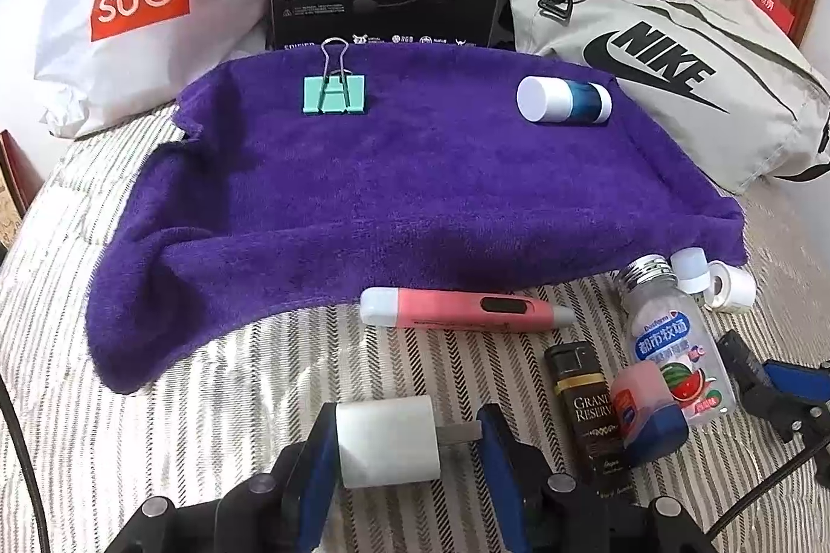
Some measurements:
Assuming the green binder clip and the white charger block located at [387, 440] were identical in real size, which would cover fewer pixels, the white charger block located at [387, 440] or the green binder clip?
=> the green binder clip
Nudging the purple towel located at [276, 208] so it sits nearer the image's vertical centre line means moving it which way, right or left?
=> right
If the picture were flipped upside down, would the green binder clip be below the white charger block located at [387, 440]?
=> yes
